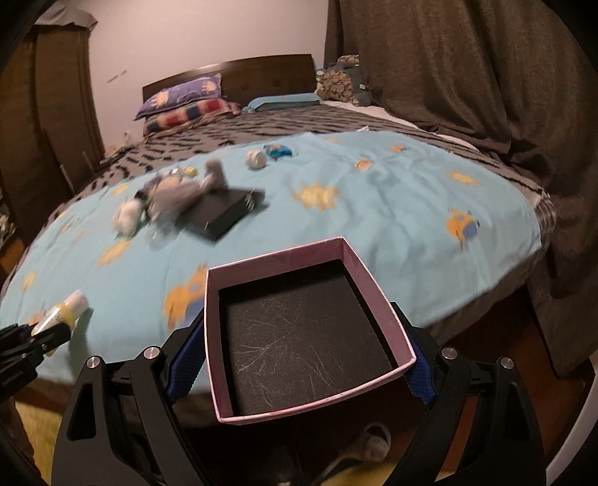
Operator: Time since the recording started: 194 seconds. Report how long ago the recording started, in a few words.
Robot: 194 seconds ago
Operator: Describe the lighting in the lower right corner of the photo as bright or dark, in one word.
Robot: Dark
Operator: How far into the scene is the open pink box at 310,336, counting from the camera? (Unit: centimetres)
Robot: Depth: 9.8 cm.
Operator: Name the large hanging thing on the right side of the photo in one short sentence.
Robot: It is a brown curtain.
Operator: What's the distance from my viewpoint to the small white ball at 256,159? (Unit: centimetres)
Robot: About 37.9 cm from the camera.
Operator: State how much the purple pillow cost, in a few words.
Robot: Can't tell from the photo.
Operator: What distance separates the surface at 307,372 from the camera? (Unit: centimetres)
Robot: Close to 8.5 cm.
